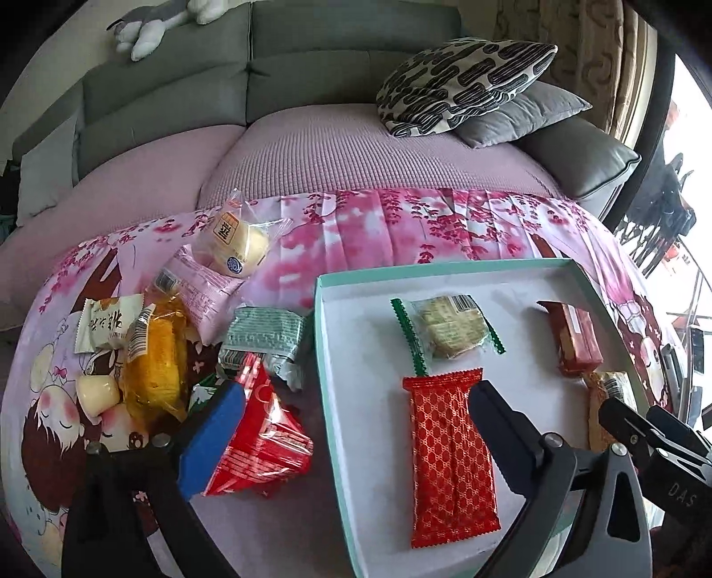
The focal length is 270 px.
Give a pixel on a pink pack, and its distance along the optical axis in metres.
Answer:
(205,294), 0.197 metres

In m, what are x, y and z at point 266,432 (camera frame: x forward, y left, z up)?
(0.116, 0.042, -0.061)

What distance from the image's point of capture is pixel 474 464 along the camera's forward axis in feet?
0.47

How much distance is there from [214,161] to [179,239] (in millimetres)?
355

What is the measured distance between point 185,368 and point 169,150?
0.69 m

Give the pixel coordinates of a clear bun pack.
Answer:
(236, 245)

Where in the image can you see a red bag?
(258,440)

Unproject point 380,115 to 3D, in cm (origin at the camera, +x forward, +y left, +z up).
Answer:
(49.0, -5.6, 41.6)

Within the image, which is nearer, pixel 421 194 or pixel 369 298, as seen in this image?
pixel 369 298

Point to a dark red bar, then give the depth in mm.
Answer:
(576, 340), 181 mm

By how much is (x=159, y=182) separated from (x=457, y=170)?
1.892 ft

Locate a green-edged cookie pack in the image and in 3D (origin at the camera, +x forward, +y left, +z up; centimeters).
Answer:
(450,329), at (19.0, -6.9, -1.7)

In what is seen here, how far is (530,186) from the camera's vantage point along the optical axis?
0.42 metres

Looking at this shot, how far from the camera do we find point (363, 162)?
15.50 inches

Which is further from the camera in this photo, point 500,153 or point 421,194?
point 500,153

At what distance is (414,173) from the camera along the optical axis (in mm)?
385

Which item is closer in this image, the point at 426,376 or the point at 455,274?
the point at 426,376

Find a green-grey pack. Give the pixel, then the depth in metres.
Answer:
(263, 338), 0.181 metres

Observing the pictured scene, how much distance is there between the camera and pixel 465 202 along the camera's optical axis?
344 millimetres

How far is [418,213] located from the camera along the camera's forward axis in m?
0.32

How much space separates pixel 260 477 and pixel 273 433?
0.03m

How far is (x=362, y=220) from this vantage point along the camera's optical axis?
0.991 ft

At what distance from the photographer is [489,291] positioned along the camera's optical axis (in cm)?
24.2
